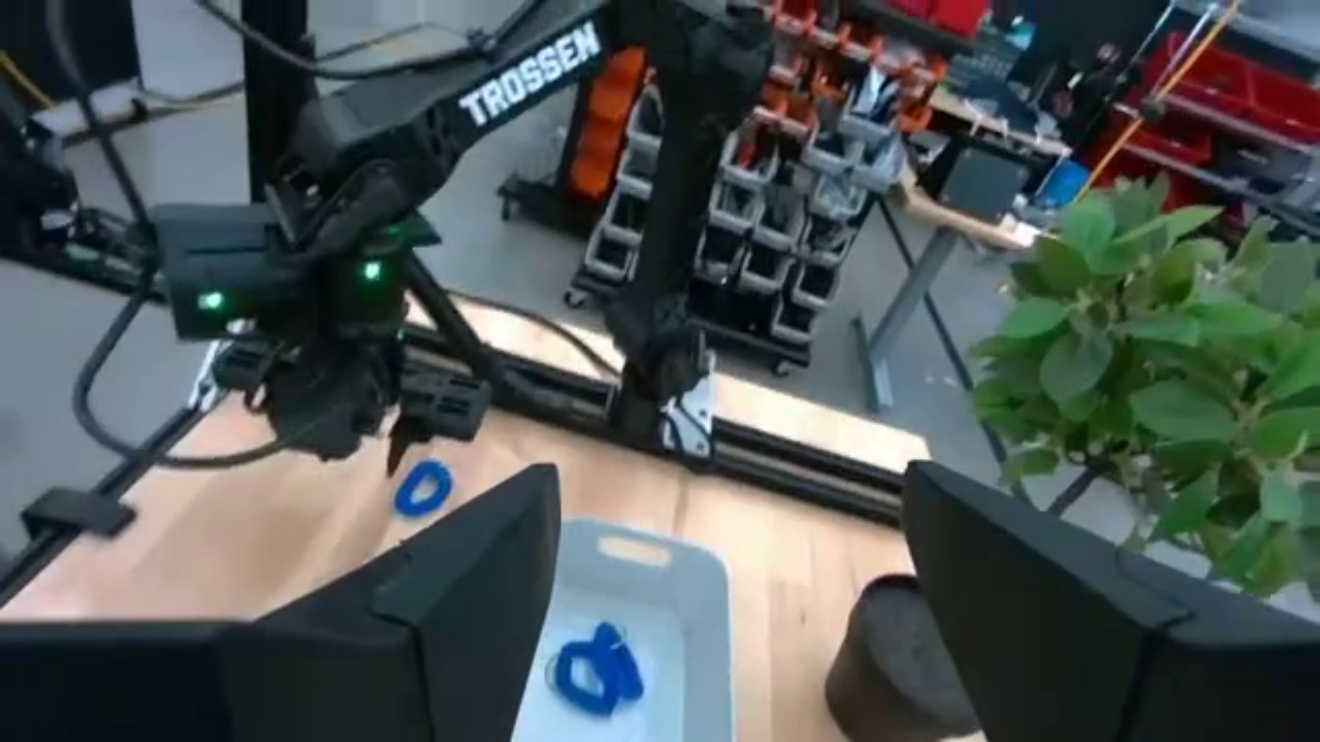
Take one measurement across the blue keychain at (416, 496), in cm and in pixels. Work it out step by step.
True span: about 5.5 cm
Edges: (400, 513), (445, 468)
Span in pixels = sqrt((445 - 400)^2 + (513 - 468)^2) = 64 px
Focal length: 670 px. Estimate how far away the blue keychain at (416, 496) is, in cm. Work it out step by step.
Distance = focal length * true span / span in pixels = 670 * 5.5 / 64 = 57.6 cm
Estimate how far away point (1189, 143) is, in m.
4.184
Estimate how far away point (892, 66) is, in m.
1.899
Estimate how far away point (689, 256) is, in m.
0.580
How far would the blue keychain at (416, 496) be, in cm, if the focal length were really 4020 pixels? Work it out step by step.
Distance = focal length * true span / span in pixels = 4020 * 5.5 / 64 = 345.5 cm
